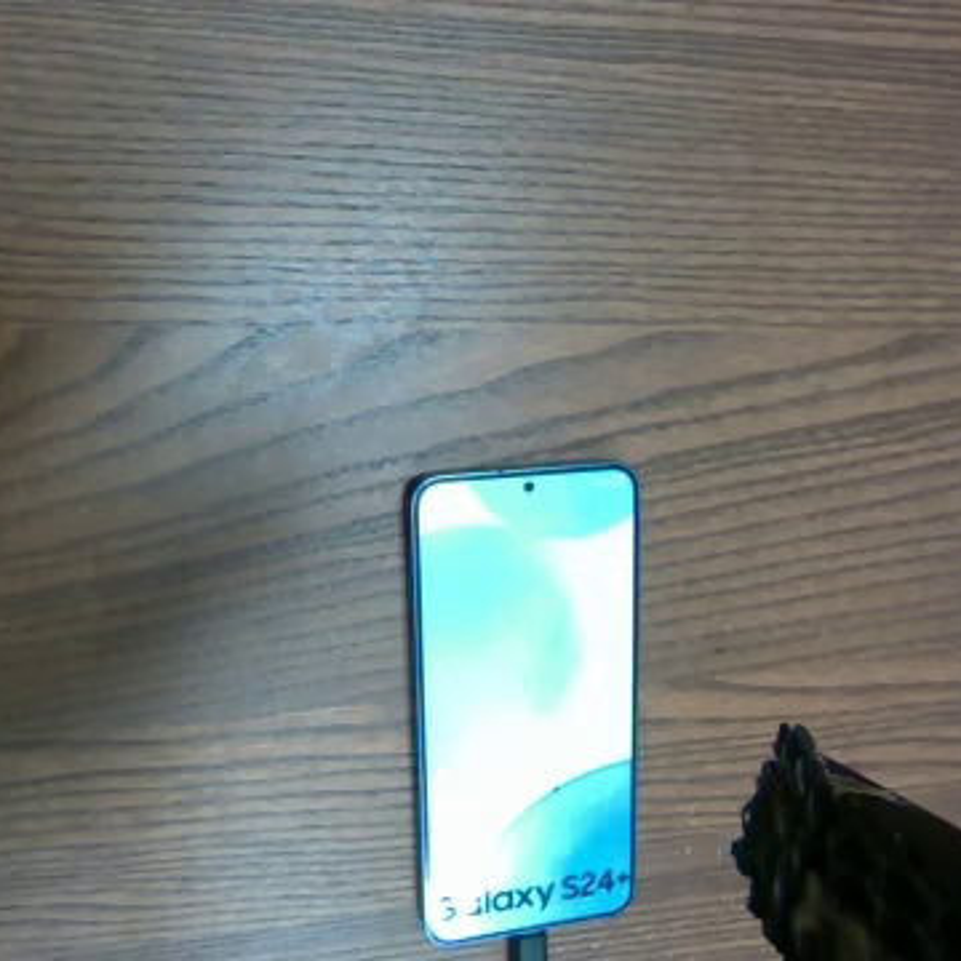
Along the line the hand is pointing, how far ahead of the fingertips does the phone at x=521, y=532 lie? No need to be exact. 0.17 m
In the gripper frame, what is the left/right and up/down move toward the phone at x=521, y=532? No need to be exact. Right by 0.05 m, down by 0.06 m
